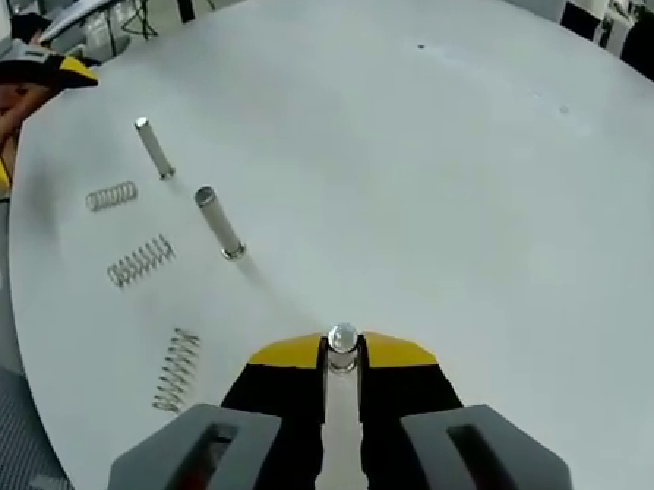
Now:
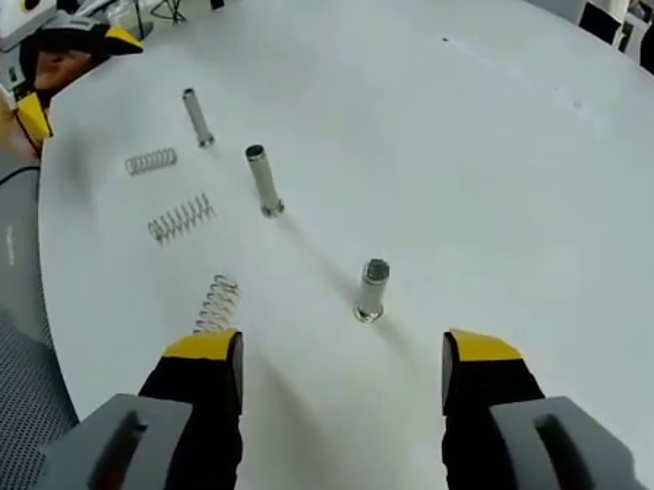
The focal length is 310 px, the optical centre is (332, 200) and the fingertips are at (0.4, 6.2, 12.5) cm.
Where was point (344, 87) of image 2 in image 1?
[313, 105]
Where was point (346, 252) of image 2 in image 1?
[311, 288]
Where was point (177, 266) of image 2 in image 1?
[139, 316]
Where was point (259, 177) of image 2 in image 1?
[213, 221]
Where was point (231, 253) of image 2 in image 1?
[192, 301]
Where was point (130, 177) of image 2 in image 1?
[92, 214]
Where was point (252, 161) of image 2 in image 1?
[203, 206]
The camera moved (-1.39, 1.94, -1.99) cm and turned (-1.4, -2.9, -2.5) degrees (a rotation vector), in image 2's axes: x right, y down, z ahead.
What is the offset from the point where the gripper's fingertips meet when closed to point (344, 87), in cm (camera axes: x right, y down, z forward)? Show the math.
Match in image 1: (313, 105)
Lens distortion: too large to triangulate
Depth by eye ≈ 32.0 cm
Right of the camera ≈ 1.3 cm
Down from the camera ≈ -12.3 cm
Offset = (right, down, depth) − fingertips = (1.3, -12.3, 32.0) − (0.4, 6.2, 12.5) = (0.9, -18.5, 19.5) cm
Between the fingers? no
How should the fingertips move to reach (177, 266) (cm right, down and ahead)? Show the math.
Match in image 1: (139, 316)
Lens distortion: too large to triangulate
Depth by eye ≈ 19.2 cm
Right of the camera ≈ -10.7 cm
Down from the camera ≈ 4.6 cm
Offset = (right, down, depth) − fingertips = (-10.7, 4.6, 19.2) − (0.4, 6.2, 12.5) = (-11.1, -1.6, 6.7) cm
Between the fingers? no
